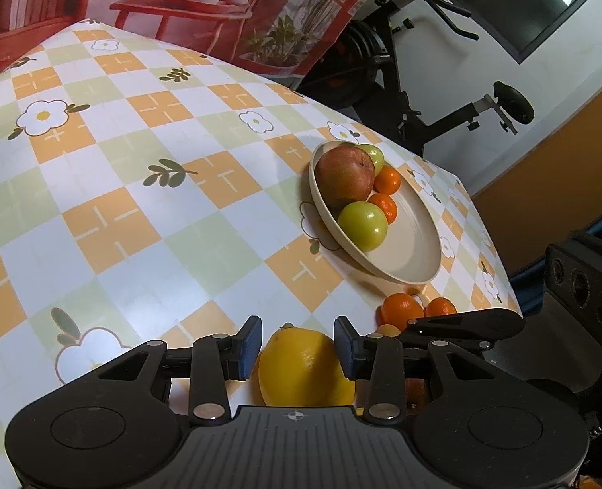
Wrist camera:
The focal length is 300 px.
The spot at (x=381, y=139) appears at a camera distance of 0.51m.
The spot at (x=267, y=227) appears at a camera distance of 0.25m.
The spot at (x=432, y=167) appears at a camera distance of 0.60m.
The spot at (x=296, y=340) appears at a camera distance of 0.15m.
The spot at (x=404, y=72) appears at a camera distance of 1.29m.
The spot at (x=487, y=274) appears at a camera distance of 0.46m.
